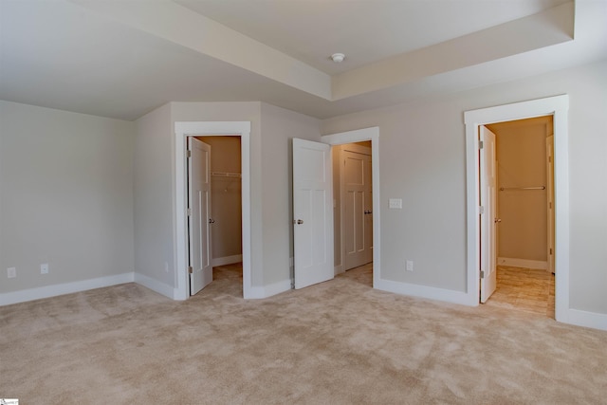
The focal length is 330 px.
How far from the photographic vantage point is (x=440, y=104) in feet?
11.9

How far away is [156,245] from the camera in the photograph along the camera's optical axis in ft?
13.7

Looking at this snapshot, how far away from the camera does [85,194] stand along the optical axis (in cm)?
431

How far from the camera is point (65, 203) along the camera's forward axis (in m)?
4.15

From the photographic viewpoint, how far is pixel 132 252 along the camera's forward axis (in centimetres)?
468

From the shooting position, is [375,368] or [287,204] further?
[287,204]

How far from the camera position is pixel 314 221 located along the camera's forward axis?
4359 millimetres

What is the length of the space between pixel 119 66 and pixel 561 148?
3933 millimetres

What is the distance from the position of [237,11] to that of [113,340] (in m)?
2.80

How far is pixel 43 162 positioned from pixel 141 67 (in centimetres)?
225

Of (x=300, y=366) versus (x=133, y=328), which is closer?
(x=300, y=366)

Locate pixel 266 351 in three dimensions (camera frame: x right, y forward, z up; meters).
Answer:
(-0.27, 2.45, -1.12)

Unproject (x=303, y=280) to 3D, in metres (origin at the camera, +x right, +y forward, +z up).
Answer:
(-0.01, 4.17, -1.00)

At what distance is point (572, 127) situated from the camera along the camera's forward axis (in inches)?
114

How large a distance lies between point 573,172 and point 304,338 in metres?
2.76

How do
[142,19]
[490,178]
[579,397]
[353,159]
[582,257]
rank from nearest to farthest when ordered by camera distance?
[579,397], [142,19], [582,257], [490,178], [353,159]

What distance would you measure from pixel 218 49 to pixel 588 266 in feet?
12.0

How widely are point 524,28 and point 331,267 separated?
3.37 meters

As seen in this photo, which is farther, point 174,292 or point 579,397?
point 174,292

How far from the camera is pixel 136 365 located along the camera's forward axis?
226 centimetres

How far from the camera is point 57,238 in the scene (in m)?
4.08

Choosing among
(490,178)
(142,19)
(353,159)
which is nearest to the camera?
(142,19)

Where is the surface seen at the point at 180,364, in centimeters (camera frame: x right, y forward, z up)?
(-86, 227, -113)
